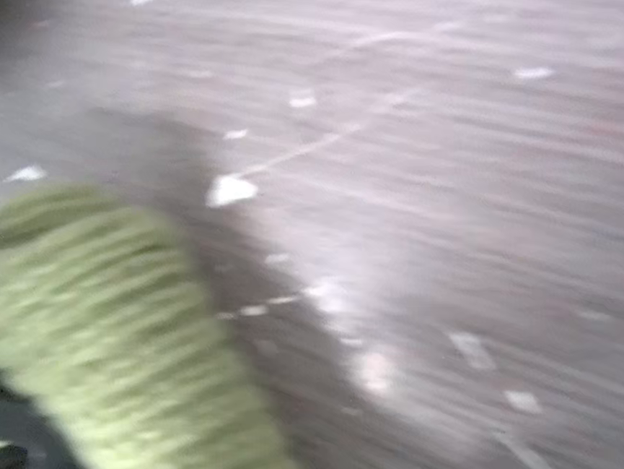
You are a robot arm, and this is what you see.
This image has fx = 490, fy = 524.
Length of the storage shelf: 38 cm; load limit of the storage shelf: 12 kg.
what is distance of the surface at <557, 92> to the camera
Measure in centimetres.
=> 8.8 centimetres.
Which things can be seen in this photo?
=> A large green object, a dark surface, small scattered scraps and thin pale lines are visible.
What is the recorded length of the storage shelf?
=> 38 cm
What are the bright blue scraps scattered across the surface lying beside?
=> The scraps are white, not blue.
What's the distance from my viewpoint to the point near <133, 374> in centimetres?
=> 9.8 centimetres.
Is the surface at <619, 128> more in the foreground than the surface at <374, 371>? (Y/N)
=> Y.
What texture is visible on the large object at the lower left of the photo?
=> Ribbed, with parallel ridges
